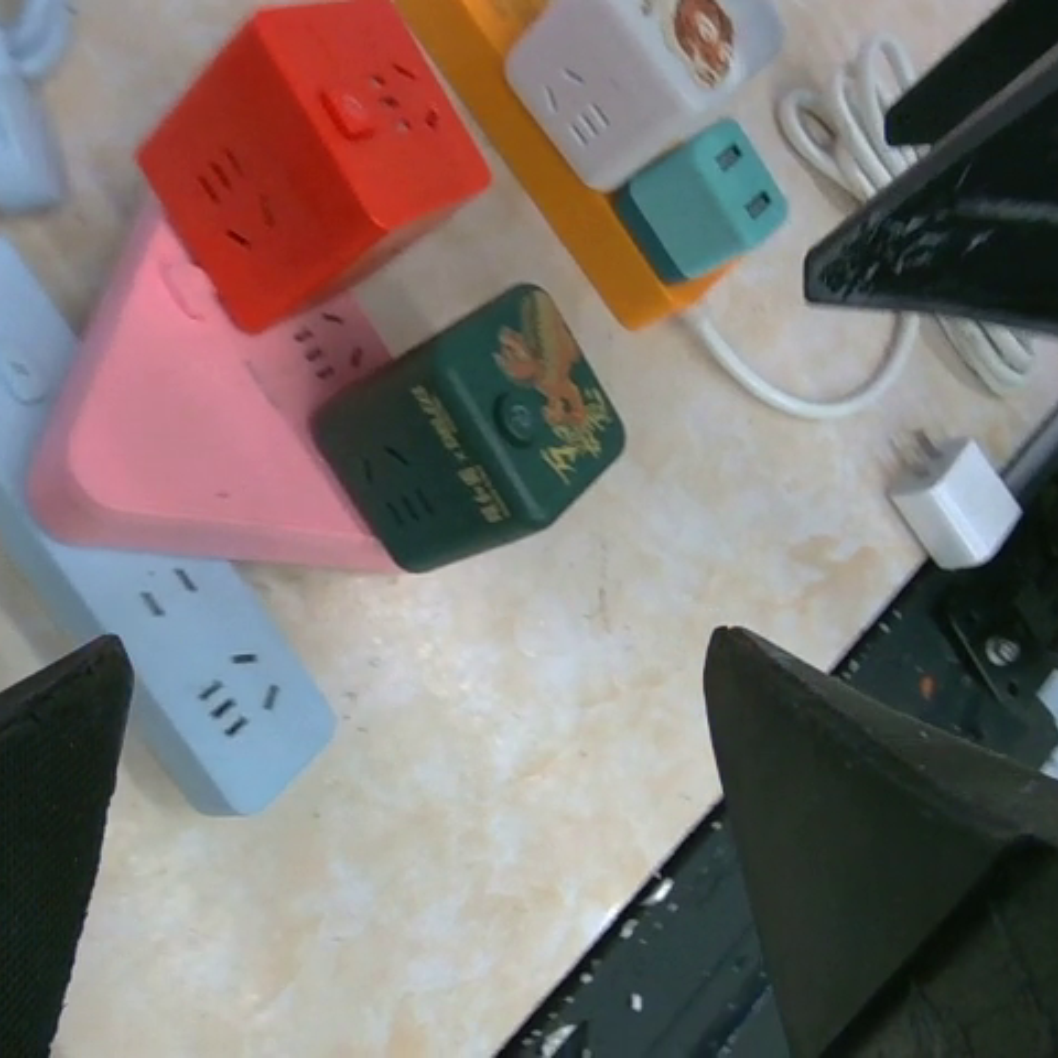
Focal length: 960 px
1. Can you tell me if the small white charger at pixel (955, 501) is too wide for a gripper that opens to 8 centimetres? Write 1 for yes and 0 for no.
0
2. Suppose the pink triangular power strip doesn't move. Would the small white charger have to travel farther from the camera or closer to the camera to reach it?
closer
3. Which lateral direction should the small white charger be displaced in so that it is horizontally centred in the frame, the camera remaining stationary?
left
